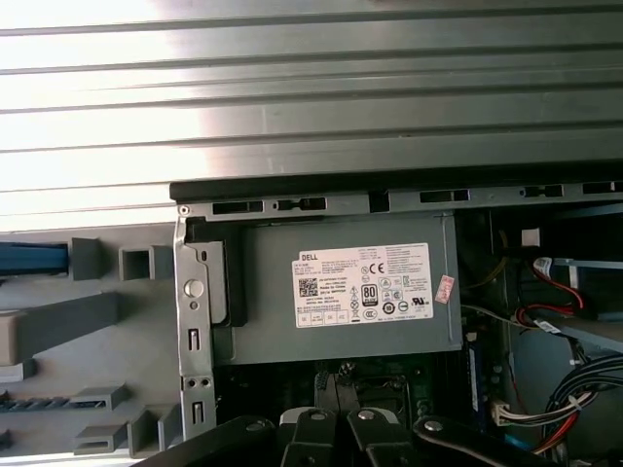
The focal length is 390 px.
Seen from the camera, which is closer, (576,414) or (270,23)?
(576,414)

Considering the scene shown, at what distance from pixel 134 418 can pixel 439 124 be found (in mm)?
389

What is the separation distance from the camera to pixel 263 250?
0.214 m

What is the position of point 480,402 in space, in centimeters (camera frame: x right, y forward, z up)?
(14.5, 32.6, -14.1)

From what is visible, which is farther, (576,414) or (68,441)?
(68,441)

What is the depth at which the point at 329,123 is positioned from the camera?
0.374 m

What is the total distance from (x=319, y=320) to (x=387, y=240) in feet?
0.192

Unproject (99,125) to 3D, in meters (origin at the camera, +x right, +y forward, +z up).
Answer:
(-0.204, 0.370, 0.109)

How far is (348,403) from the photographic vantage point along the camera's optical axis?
0.462 feet

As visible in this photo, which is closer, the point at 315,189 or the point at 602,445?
the point at 315,189

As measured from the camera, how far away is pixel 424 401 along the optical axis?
0.353 metres

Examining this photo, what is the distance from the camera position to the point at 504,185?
20.8 cm

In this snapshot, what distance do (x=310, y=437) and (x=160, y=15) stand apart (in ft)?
1.352

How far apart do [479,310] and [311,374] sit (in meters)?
0.164

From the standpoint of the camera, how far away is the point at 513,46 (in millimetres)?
380

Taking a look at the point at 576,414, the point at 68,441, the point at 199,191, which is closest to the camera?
the point at 199,191

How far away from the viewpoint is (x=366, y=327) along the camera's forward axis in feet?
0.703

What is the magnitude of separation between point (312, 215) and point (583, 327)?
21.6cm

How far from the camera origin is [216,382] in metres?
0.205

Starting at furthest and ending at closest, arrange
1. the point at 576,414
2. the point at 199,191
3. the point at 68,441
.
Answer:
the point at 68,441, the point at 576,414, the point at 199,191

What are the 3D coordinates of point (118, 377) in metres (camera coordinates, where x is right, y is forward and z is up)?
(-0.181, 0.358, -0.131)

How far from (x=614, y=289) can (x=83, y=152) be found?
1.591 feet

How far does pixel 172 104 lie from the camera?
0.371m
